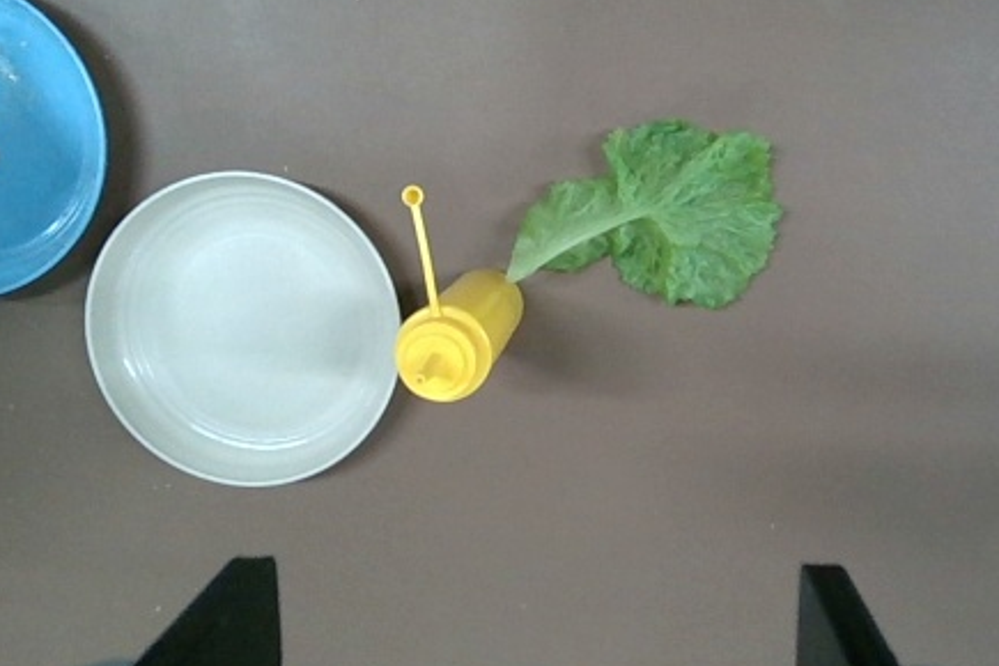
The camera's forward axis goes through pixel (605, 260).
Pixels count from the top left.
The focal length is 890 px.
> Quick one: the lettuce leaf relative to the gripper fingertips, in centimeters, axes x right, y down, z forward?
(5.8, -8.9, 37.6)
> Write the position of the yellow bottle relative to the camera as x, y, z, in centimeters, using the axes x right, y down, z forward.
(-7.1, 3.6, 42.0)
